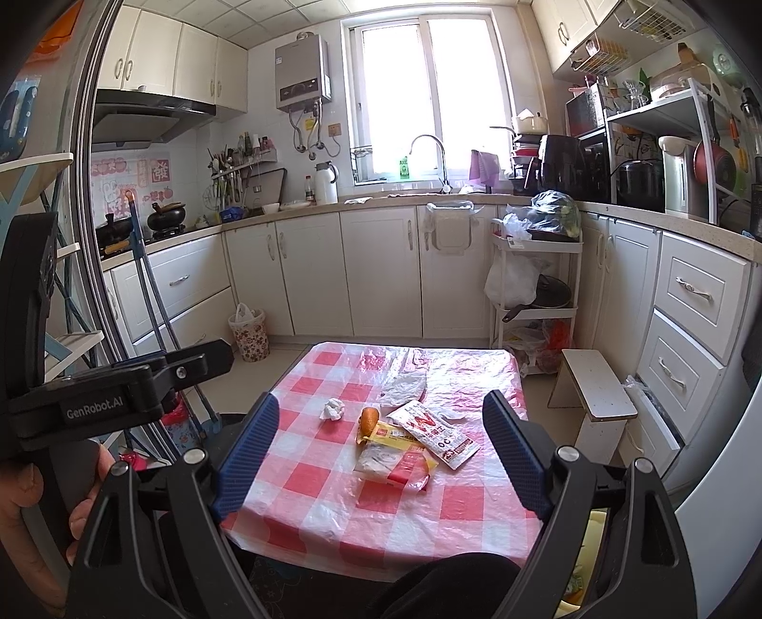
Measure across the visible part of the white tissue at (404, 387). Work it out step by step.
Actual size ≈ 9.8 cm
Edges: (379, 399), (426, 378)
Size in the image = √((426 − 379)² + (399 − 378)²) = 51 px
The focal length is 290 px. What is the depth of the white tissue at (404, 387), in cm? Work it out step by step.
Depth = focal length × actual size ÷ size in the image = 290 × 9.8 ÷ 51 = 55.7 cm
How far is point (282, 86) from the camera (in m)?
1.398
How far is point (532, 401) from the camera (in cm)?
104.1
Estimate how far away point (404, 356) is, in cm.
67.3
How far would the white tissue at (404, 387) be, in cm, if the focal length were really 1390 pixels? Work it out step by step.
Depth = focal length × actual size ÷ size in the image = 1390 × 9.8 ÷ 51 = 267.1 cm
